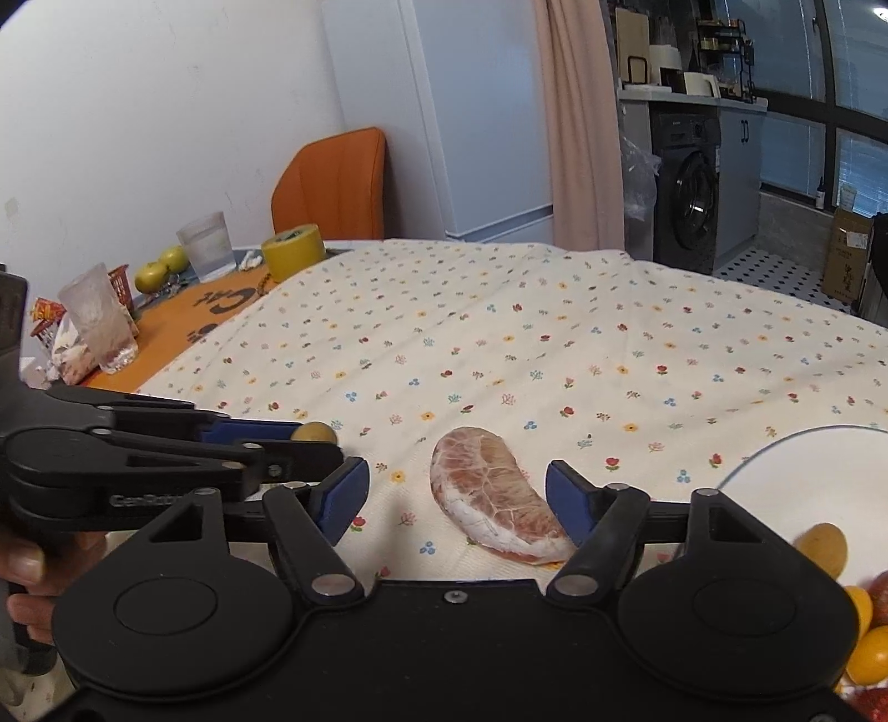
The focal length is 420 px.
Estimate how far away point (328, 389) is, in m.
0.275
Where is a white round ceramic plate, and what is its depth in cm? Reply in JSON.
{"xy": [803, 467], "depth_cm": 12.3}
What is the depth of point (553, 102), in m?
0.894
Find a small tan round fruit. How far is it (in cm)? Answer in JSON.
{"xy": [309, 432], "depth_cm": 18.9}
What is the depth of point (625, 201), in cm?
119.8
